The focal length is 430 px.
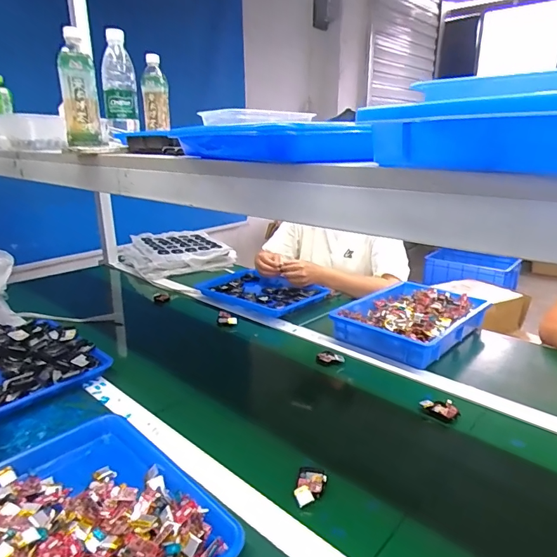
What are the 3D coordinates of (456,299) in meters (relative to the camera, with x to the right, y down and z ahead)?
(0.431, 0.050, 1.037)

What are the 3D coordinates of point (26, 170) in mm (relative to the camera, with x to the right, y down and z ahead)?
(-509, -218, 863)

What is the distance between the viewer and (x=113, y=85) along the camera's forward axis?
79.5cm

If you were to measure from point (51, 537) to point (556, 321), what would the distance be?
986 mm

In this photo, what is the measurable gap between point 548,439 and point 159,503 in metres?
0.56

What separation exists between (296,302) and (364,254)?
32.4cm

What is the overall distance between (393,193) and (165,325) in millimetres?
1470

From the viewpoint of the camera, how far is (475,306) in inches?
39.01

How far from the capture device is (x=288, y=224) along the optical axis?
1446 mm

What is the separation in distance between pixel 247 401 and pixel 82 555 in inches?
66.47

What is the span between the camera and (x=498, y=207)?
29.5 centimetres

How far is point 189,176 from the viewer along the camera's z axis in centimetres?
49.7

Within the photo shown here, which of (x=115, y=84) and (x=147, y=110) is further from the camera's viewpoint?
(x=147, y=110)

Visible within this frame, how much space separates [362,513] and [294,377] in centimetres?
161.3

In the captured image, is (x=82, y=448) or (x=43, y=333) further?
(x=43, y=333)

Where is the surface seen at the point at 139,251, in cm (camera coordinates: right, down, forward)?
(-46.1, -8.9, 141.8)

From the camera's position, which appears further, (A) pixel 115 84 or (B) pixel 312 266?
(B) pixel 312 266

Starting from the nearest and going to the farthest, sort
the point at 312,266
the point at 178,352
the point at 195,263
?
the point at 312,266 → the point at 195,263 → the point at 178,352

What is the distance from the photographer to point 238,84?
88.08 inches

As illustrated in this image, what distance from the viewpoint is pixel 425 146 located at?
0.992 feet

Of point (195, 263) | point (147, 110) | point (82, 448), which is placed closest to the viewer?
point (82, 448)

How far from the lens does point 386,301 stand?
3.522 ft

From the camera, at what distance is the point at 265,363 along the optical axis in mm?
2031
